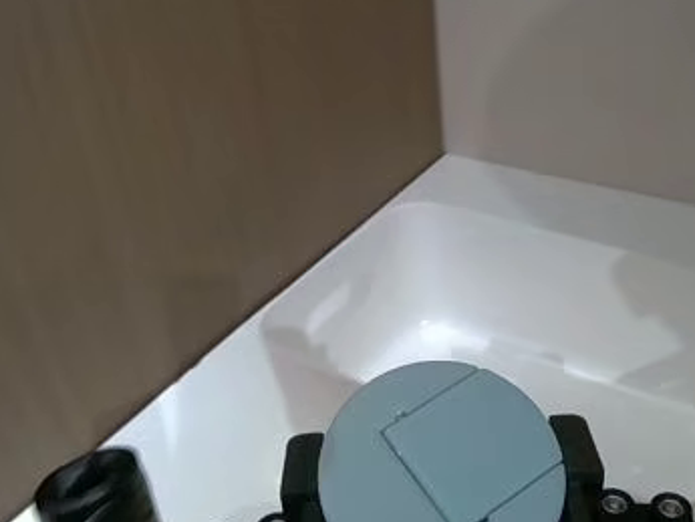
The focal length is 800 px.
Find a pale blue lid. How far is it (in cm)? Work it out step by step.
Position in the image: (440, 470)
Opposite edges: (322, 499), (563, 482)
Apparent size = √((563 - 322)² + (499 - 482)²) = 242 px
Real size ≈ 5.0 cm
Distance = focal length × real size / apparent size = 800 × 5.0 / 242 = 16.5 cm
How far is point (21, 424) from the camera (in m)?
0.530
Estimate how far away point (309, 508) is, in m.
0.167
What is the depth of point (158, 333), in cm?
62.0
